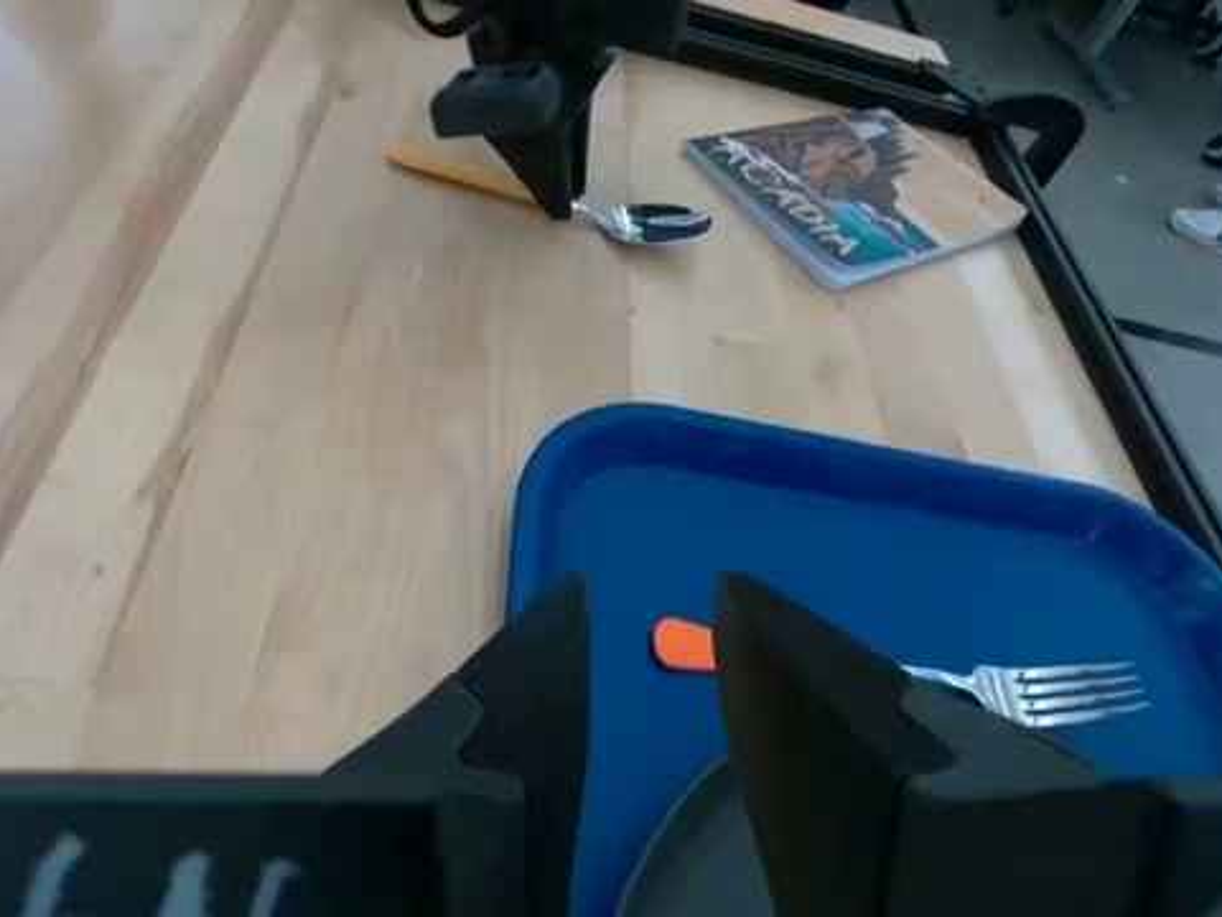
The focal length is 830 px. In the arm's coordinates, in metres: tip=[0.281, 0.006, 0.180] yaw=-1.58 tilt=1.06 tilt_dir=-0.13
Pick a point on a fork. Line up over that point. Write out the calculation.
Fork: at (1042, 696)
Spot straight below the gripper: (467, 908)
Gap right in the picture ≈ 0.242 m
Gap up in the picture ≈ 0.092 m
Picture right, in the arm's axes = (cos(yaw), sin(yaw)) = (cos(-1.58), sin(-1.58)) = (-0.009, -1.000)
Picture up, in the arm's axes = (-sin(yaw), cos(yaw)) = (1.000, -0.009)
Move = gap right × picture right + gap up × picture up = 0.242 × (-0.009, -1.000) + 0.092 × (1.000, -0.009) = (0.090, -0.243) m
Target = tip + move = (0.281, 0.006) + (0.090, -0.243) = (0.371, -0.237) m
Distance to move = √(0.090² + (-0.243)²) = 0.259 m
Already lined up (within 0.02 m)? 0.259 ≥ 0.02, so no
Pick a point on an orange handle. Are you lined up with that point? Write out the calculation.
Orange handle: at (408, 154)
Spot straight below the gripper: (467, 908)
Gap right in the picture ≈ -0.068 m
Gap up in the picture ≈ 0.385 m
Picture right, in the arm's axes = (cos(yaw), sin(yaw)) = (cos(-1.58), sin(-1.58)) = (-0.009, -1.000)
Picture up, in the arm's axes = (-sin(yaw), cos(yaw)) = (1.000, -0.009)
Move = gap right × picture right + gap up × picture up = -0.068 × (-0.009, -1.000) + 0.385 × (1.000, -0.009) = (0.386, 0.065) m
Target = tip + move = (0.281, 0.006) + (0.386, 0.065) = (0.667, 0.071) m
Distance to move = √(0.386² + 0.065²) = 0.391 m
Lined up (within 0.02 m)? 0.391 ≥ 0.02, so no
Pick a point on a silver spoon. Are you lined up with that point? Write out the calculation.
Silver spoon: at (642, 225)
Spot straight below the gripper: (467, 908)
Gap right in the picture ≈ 0.071 m
Gap up in the picture ≈ 0.351 m
Picture right, in the arm's axes = (cos(yaw), sin(yaw)) = (cos(-1.58), sin(-1.58)) = (-0.009, -1.000)
Picture up, in the arm's axes = (-sin(yaw), cos(yaw)) = (1.000, -0.009)
Move = gap right × picture right + gap up × picture up = 0.071 × (-0.009, -1.000) + 0.351 × (1.000, -0.009) = (0.350, -0.074) m
Target = tip + move = (0.281, 0.006) + (0.350, -0.074) = (0.631, -0.068) m
Distance to move = √(0.350² + (-0.074)²) = 0.358 m
Lined up (within 0.02 m)? 0.358 ≥ 0.02, so no
